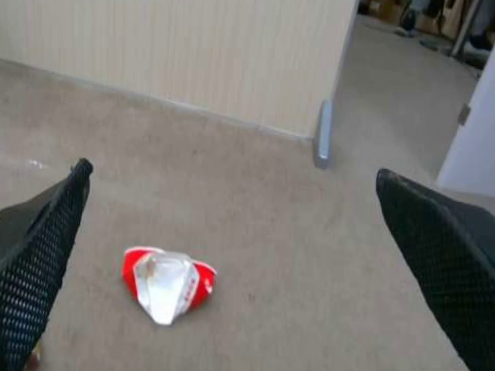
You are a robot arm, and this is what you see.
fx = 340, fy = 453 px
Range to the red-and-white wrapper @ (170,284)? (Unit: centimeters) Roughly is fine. 55 cm
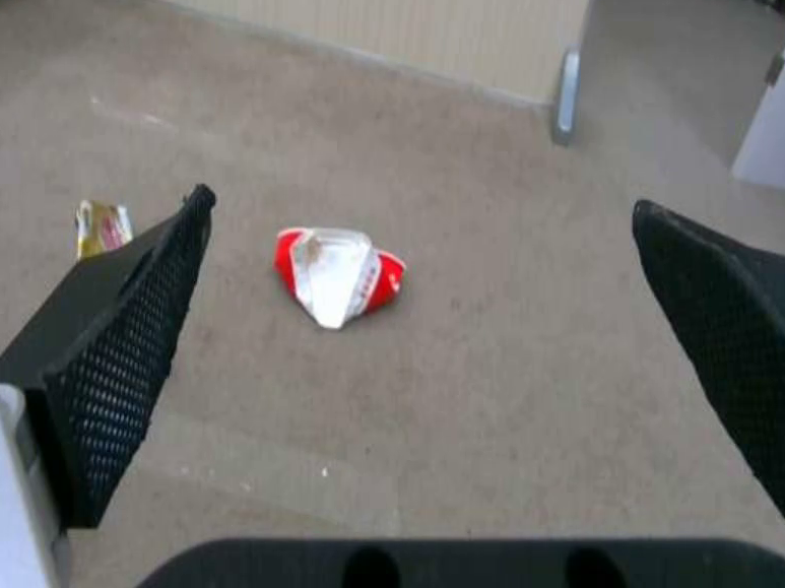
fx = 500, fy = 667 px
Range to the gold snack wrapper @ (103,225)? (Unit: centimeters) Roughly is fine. 57 cm
